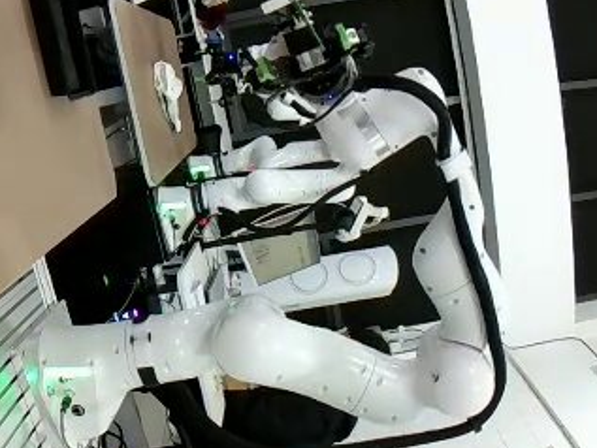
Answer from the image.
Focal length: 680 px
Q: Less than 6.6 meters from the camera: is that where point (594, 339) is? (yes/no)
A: yes
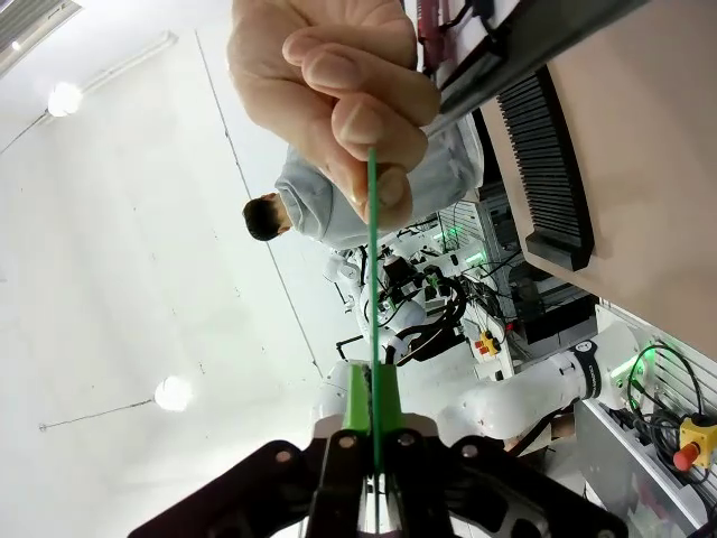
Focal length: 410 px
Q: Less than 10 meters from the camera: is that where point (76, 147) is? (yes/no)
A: yes
